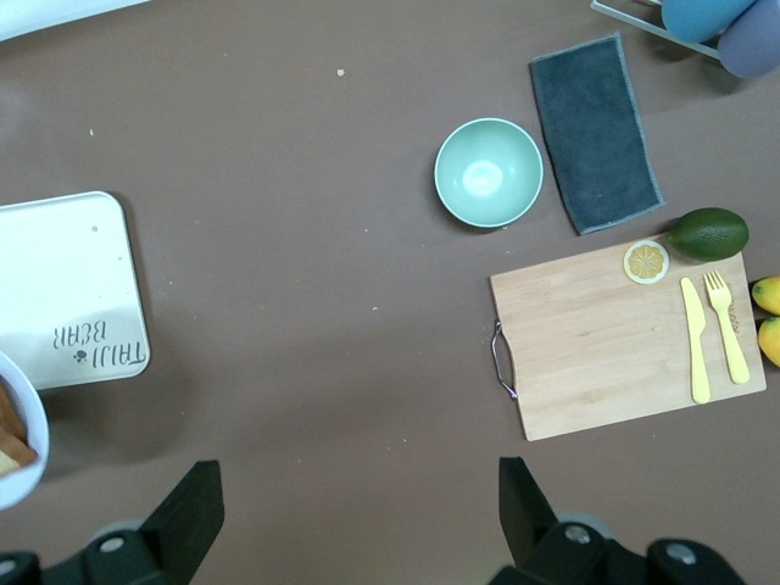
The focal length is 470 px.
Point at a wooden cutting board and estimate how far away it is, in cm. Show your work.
Pixel: (597, 340)
Opposite edges: (511, 356), (751, 305)
Apparent span = √((751 - 511)² + (356 - 305)²) = 245 px
True span ≈ 32.6 cm
Distance = focal length · true span / apparent span = 470 · 32.6 / 245 = 62.5 cm
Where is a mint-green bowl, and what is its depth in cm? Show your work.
Pixel: (489, 171)
Opposite edges: (450, 211), (527, 134)
Apparent span = √((527 - 450)² + (211 - 134)²) = 109 px
True span ≈ 13.2 cm
Distance = focal length · true span / apparent span = 470 · 13.2 / 109 = 56.9 cm
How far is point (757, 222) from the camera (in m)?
0.623
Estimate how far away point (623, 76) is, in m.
0.609
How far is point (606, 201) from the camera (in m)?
0.625
